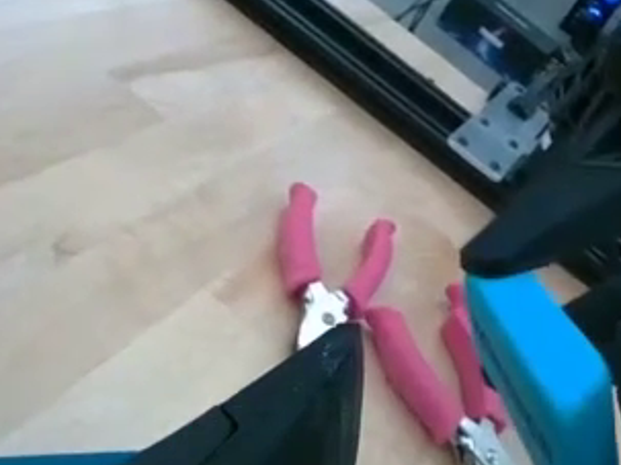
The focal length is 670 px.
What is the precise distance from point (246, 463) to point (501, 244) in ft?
0.232

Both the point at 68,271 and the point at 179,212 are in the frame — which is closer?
the point at 68,271

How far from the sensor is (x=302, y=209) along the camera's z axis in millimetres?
366

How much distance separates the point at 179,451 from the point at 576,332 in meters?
0.059

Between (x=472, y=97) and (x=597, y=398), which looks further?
(x=472, y=97)

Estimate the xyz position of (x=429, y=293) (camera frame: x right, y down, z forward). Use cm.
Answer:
(7.1, 3.6, 38.8)

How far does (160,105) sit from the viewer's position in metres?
0.407

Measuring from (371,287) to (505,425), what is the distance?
0.098 m

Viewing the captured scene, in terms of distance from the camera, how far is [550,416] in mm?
84

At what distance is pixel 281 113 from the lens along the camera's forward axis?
1.492ft

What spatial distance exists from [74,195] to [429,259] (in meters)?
0.202

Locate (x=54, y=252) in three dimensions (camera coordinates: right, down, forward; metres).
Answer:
(-0.108, 0.009, 0.306)

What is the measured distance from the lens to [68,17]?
42.8cm

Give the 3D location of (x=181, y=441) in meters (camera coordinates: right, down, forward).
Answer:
(-0.013, 0.021, 0.070)

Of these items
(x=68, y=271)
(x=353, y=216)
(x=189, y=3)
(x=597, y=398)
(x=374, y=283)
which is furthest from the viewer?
(x=189, y=3)

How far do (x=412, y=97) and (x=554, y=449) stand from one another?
0.460 m

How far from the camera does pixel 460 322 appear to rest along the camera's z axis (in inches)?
13.97

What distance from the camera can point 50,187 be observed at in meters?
0.331

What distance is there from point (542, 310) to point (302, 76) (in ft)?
1.379

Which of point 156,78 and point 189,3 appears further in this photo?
point 189,3

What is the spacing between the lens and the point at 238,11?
527 millimetres

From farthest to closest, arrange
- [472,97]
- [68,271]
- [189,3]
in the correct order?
[472,97] > [189,3] > [68,271]

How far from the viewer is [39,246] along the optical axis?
306 millimetres
